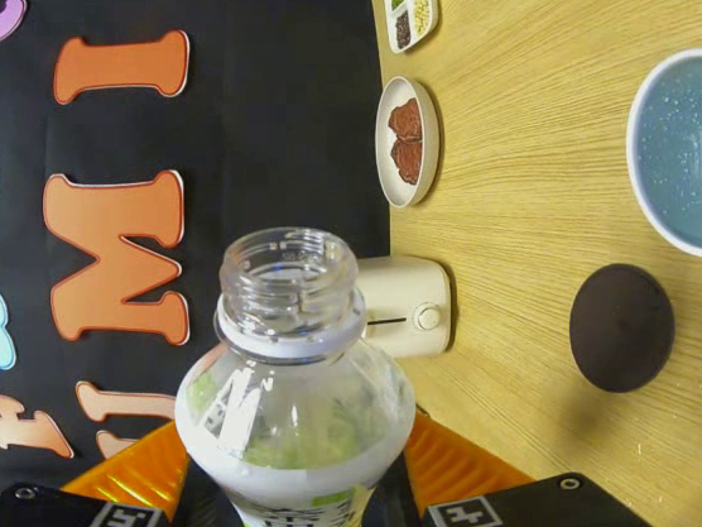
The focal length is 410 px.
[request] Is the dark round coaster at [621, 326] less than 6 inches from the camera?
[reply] Nope.
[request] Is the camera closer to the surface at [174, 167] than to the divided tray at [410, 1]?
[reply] Nope.
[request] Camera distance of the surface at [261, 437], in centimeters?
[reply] 8.5
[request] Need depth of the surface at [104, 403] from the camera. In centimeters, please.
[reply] 65.5
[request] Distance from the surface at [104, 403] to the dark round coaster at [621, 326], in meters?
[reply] 0.819
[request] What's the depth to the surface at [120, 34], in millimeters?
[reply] 562
